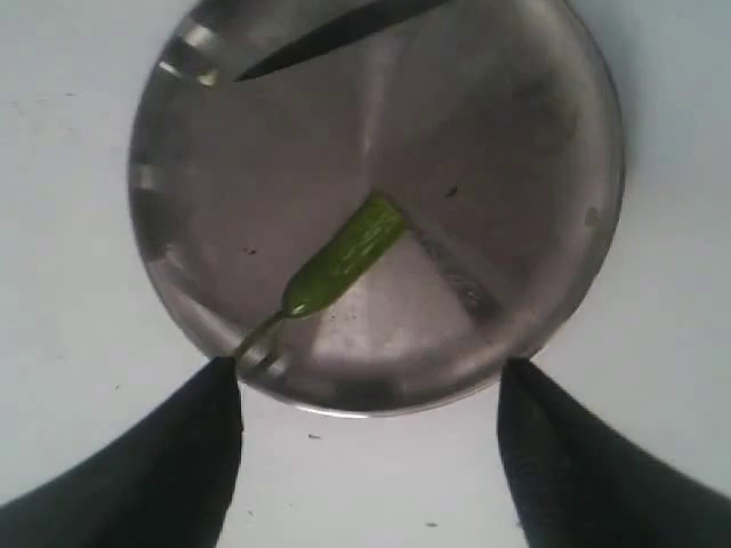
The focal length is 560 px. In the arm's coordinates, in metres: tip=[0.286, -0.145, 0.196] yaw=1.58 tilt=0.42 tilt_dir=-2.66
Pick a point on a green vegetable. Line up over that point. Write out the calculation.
Green vegetable: at (377, 225)
Spot straight below the gripper: (434, 315)
Offset right in the picture ≈ -0.028 m
Offset up in the picture ≈ 0.047 m
Picture right, in the arm's axes = (cos(yaw), sin(yaw)) = (cos(1.58), sin(1.58)) = (-0.009, 1.000)
Picture up, in the arm's axes = (-sin(yaw), cos(yaw)) = (-1.000, -0.009)
Move = offset right · picture right + offset up · picture up = -0.028 · (-0.009, 1.000) + 0.047 · (-1.000, -0.009) = (-0.047, -0.028) m
Target = tip + move = (0.286, -0.145) + (-0.047, -0.028) = (0.239, -0.173) m
Distance to move = √((-0.047)² + (-0.028)²) = 0.055 m
Lined up to begin with (within 0.02 m)? 0.055 ≥ 0.02, so no
